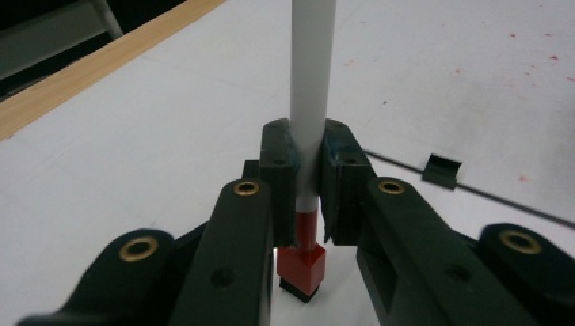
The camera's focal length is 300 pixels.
Of the spot at pixel (x=118, y=88) and the spot at pixel (x=574, y=154), the shallower in depth is the spot at pixel (x=574, y=154).
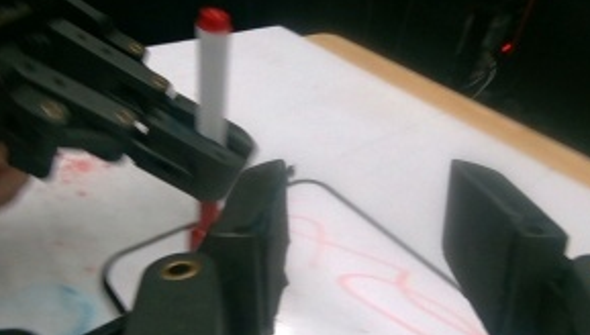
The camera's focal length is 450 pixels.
Of the spot at pixel (x=564, y=166) and the spot at pixel (x=511, y=31), the shallower in depth is the spot at pixel (x=564, y=166).
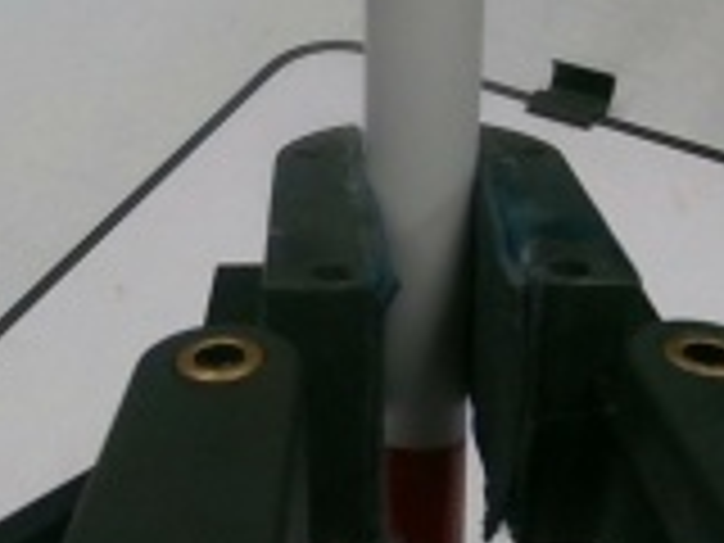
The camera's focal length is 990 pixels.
Of the spot at pixel (x=52, y=178) and the spot at pixel (x=459, y=368), the shallower in depth is the spot at pixel (x=459, y=368).
